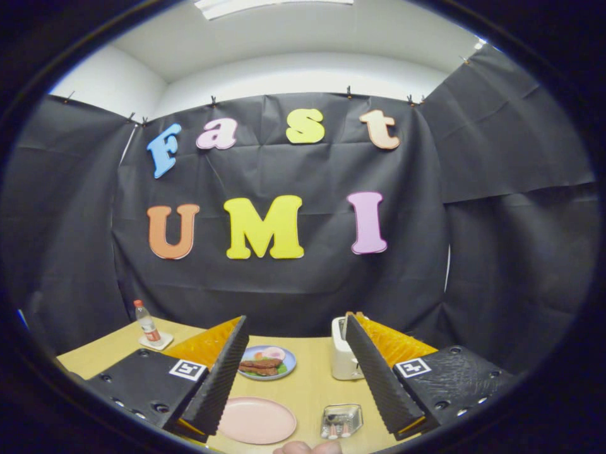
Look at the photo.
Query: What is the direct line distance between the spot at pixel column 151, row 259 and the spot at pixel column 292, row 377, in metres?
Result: 0.906 meters
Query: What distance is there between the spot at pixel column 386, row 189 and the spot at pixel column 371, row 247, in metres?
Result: 0.313 meters
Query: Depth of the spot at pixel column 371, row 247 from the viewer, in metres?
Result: 0.850 meters
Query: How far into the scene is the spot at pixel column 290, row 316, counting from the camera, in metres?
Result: 0.817 meters
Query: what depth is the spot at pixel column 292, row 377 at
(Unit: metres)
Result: 0.441 meters
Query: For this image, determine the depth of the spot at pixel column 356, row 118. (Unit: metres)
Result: 0.952 meters
